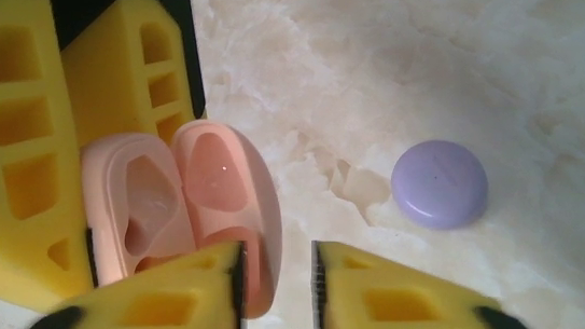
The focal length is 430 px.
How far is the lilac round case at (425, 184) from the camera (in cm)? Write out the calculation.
True size ~ 4.8 cm
Edges: (391, 184), (487, 184)
Size in the image = 487 - 391 = 96 px
Depth = focal length * true size / size in the image = 430 * 4.8 / 96 = 21.5 cm
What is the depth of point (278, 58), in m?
0.336
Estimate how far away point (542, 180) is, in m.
0.222
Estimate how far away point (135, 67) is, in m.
0.106
